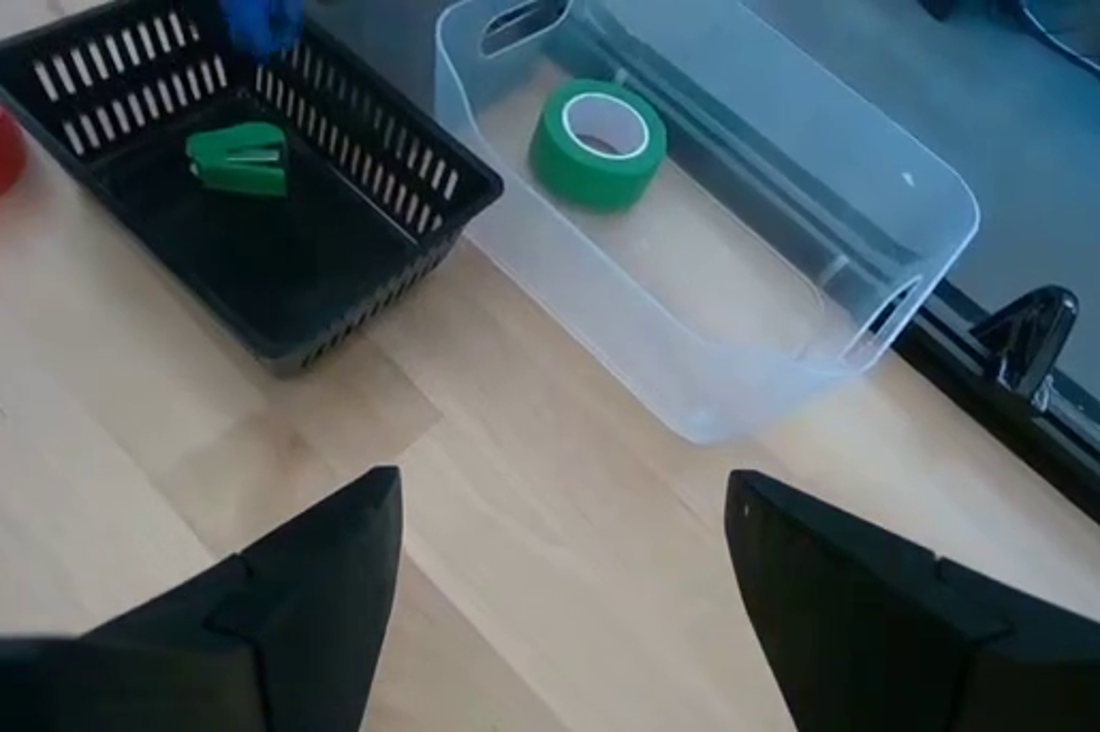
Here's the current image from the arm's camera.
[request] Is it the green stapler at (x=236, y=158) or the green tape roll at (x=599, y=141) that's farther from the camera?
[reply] The green tape roll
